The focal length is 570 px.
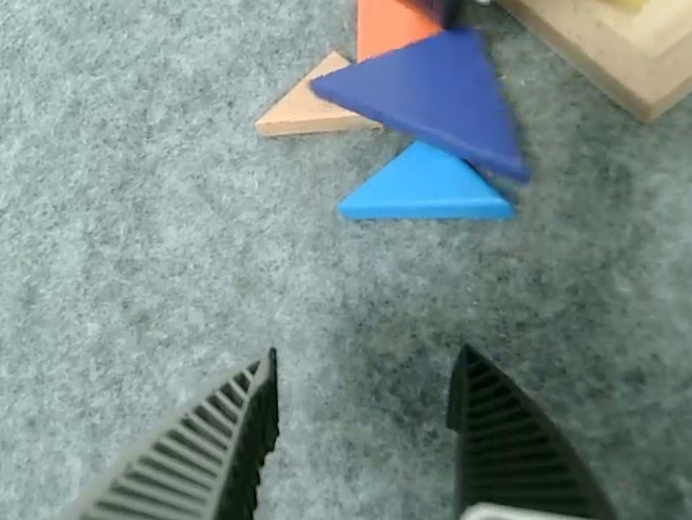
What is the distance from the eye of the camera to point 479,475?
9.4 centimetres

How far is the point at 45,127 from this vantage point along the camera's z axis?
192 millimetres

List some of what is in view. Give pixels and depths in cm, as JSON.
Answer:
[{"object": "orange triangle", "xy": [389, 18], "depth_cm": 15.9}, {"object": "tan triangle", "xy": [302, 112], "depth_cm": 16.2}, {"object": "light blue triangle", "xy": [427, 189], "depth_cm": 14.1}, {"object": "dark blue triangle", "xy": [433, 87], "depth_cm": 14.2}]

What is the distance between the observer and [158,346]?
16.1 centimetres

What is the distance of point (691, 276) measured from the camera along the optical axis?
131mm

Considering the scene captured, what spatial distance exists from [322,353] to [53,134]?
0.122 meters

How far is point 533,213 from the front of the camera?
14.3 centimetres

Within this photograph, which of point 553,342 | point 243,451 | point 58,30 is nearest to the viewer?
point 243,451

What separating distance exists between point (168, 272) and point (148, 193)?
27mm

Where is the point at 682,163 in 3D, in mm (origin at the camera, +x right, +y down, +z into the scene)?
(77, -22, 135)

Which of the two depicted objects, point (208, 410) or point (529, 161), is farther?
point (529, 161)

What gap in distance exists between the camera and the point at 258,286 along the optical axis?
15.7cm

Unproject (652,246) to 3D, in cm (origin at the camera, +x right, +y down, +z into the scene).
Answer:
(7.0, -0.3, 13.4)

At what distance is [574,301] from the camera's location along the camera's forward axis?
0.445ft

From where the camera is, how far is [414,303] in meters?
0.145

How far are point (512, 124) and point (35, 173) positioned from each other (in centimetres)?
15.2

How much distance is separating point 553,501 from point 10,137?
19.9 cm
